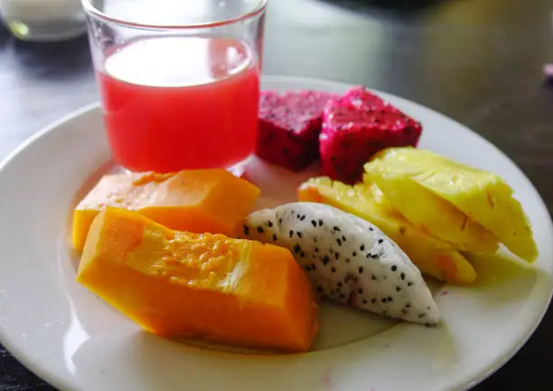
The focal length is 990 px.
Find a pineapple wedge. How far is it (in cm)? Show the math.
Location: (393, 227)
Endpoints: (312, 178), (474, 278)
Size in the image = √((474 - 312)² + (278 - 178)²) = 190 px
True size ≈ 7.2 cm
Depth = focal length · true size / size in the image = 990 · 7.2 / 190 = 37.5 cm
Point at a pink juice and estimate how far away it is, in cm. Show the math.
Location: (181, 102)
Endpoints: (103, 108), (258, 97)
Size in the image = √((258 - 103)² + (108 - 97)²) = 155 px
True size ≈ 6.4 cm
Depth = focal length · true size / size in the image = 990 · 6.4 / 155 = 40.9 cm
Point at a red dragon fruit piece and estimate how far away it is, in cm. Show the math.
Location: (360, 133)
Endpoints: (321, 156), (400, 111)
Size in the image = √((400 - 321)² + (156 - 111)²) = 91 px
True size ≈ 3.8 cm
Depth = focal length · true size / size in the image = 990 · 3.8 / 91 = 41.3 cm
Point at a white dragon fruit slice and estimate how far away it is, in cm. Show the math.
Location: (347, 260)
Endpoints: (258, 211), (437, 312)
Size in the image = √((437 - 258)² + (312 - 211)²) = 206 px
True size ≈ 7.3 cm
Depth = focal length · true size / size in the image = 990 · 7.3 / 206 = 35.1 cm
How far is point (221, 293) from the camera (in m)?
0.329
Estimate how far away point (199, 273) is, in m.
0.334
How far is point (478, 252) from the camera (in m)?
0.374
